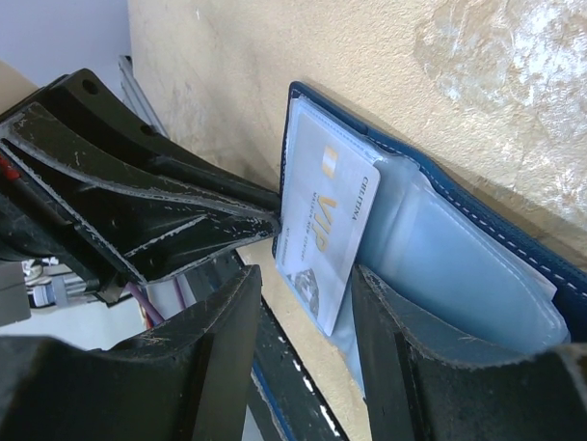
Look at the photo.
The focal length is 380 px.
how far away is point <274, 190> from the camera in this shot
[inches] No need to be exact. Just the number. 9
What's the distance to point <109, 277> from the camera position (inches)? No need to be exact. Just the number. 8
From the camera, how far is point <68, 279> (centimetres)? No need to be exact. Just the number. 66
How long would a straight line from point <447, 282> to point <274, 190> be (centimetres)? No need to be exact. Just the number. 13
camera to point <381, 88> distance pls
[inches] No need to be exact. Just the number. 5
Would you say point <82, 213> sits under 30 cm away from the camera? Yes
